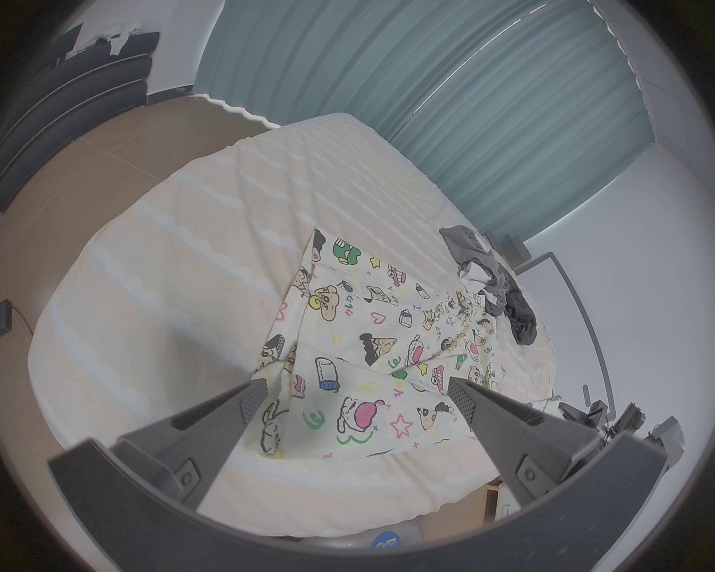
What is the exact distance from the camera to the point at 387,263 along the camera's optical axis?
1.148ft

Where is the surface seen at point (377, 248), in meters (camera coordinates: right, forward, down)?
(0.037, 0.351, -0.068)

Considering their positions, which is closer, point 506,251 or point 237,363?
point 237,363

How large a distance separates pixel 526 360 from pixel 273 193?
1.09m

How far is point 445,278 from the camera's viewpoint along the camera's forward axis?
472 mm

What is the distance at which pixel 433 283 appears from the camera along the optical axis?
0.42m

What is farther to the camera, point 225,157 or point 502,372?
point 502,372

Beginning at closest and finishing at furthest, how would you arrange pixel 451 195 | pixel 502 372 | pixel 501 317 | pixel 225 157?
1. pixel 225 157
2. pixel 502 372
3. pixel 501 317
4. pixel 451 195

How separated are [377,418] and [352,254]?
0.22 m

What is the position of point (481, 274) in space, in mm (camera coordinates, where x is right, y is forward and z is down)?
(386, 534, -34)

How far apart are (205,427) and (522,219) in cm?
221.8

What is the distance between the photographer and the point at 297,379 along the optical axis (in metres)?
0.15

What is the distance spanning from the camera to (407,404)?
0.19 m

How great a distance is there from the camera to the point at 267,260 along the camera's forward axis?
21.2cm

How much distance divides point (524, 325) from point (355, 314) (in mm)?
891

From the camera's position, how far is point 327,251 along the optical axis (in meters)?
0.27

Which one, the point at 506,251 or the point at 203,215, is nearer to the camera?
the point at 203,215

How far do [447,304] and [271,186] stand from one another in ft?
1.34

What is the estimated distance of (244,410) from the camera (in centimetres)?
6.9

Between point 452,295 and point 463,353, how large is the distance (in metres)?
0.15

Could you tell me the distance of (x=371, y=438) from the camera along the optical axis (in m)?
0.14

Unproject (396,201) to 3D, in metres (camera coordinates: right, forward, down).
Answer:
(0.116, 0.533, -0.247)

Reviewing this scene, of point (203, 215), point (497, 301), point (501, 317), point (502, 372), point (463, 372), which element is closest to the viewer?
point (203, 215)
